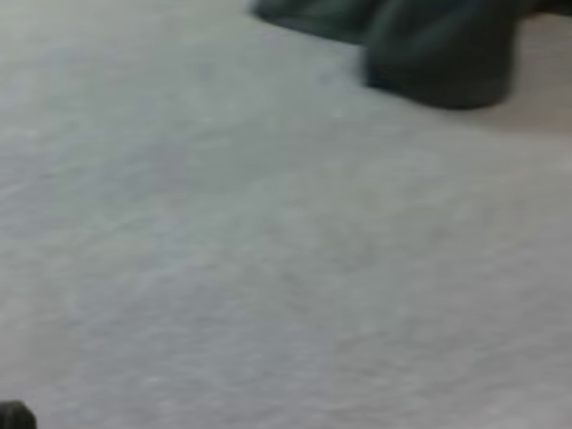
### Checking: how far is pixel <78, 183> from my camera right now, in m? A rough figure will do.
0.54

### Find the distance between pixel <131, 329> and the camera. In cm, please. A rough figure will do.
47

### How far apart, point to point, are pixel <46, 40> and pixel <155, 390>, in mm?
285

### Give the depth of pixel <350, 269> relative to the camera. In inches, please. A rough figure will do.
20

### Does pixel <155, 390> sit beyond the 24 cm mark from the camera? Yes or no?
yes

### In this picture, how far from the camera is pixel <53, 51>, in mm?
627

